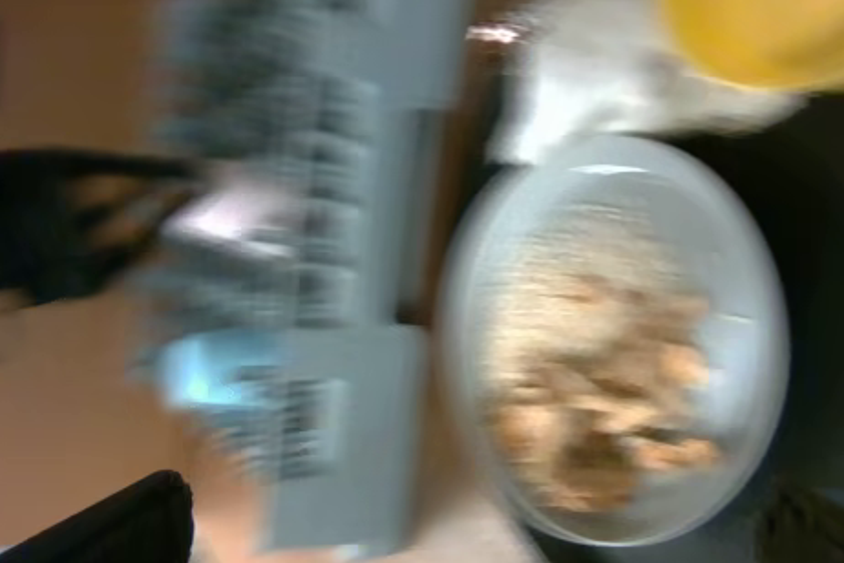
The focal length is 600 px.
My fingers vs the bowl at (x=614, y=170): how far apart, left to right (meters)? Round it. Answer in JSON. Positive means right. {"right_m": 0.07}
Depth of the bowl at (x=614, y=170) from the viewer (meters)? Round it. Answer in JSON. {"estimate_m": 0.28}
